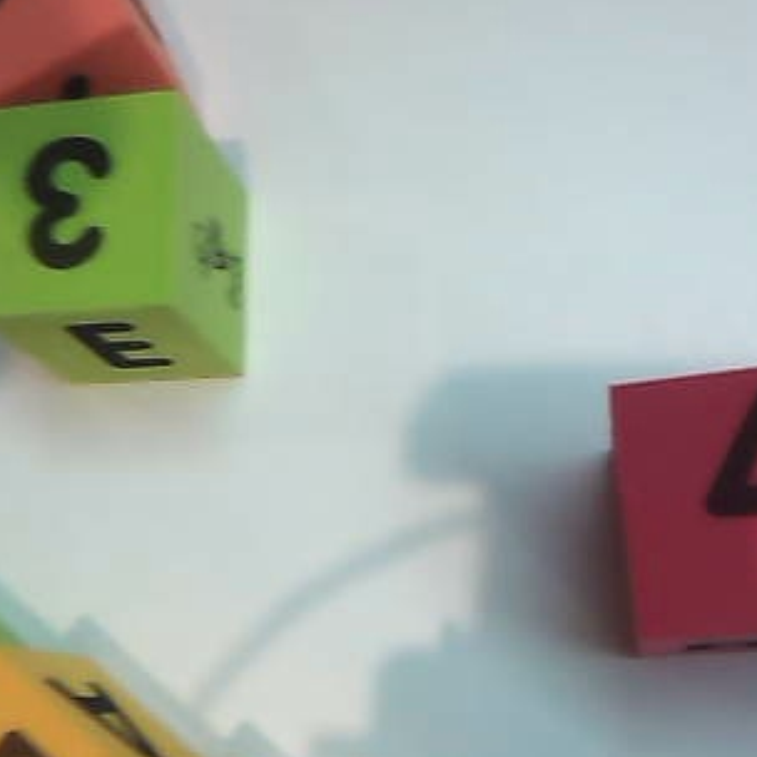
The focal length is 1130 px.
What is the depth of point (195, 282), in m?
0.26
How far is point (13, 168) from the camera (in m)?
0.26
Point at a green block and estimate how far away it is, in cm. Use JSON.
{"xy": [105, 202], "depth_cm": 25.3}
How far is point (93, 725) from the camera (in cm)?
24.4
